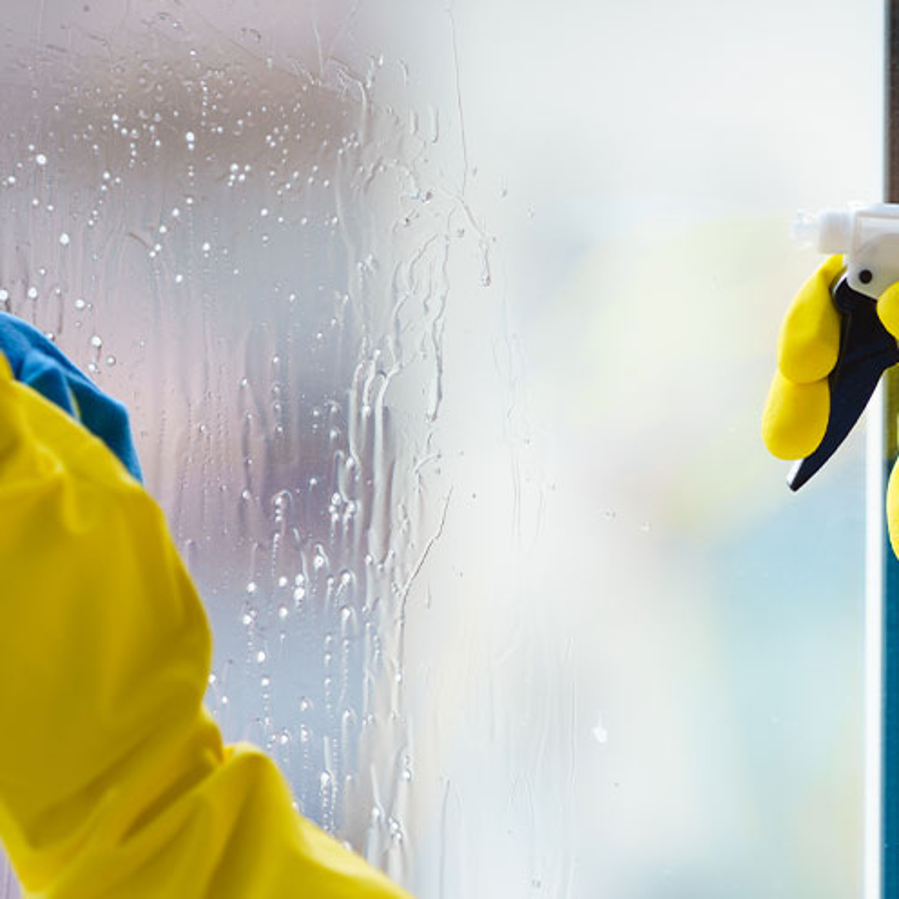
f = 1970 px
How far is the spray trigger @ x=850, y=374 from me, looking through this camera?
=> 22.5in
